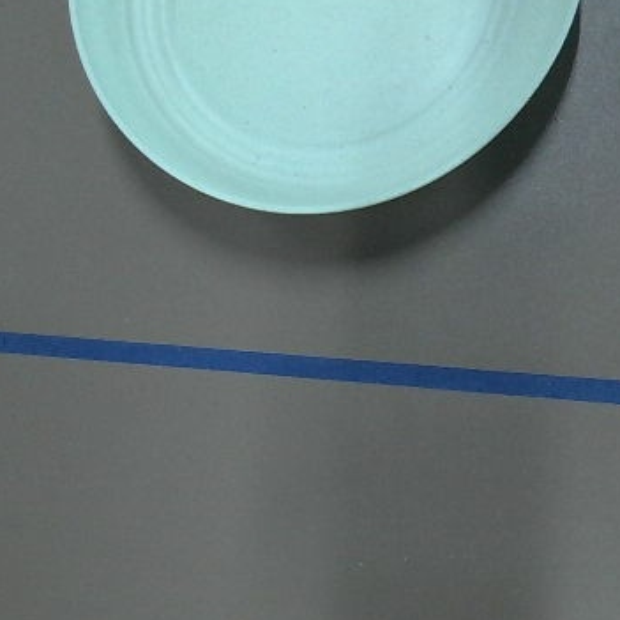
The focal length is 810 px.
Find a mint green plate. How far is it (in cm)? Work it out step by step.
Pixel: (283, 94)
Opposite edges: (98, 96), (529, 96)
Apparent size = 529 - 98 = 431 px
Actual size ~ 18.9 cm
Distance from the camera = focal length * actual size / apparent size = 810 * 18.9 / 431 = 35.5 cm
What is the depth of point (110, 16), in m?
0.373
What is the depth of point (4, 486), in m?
0.394
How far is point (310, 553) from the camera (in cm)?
37.1
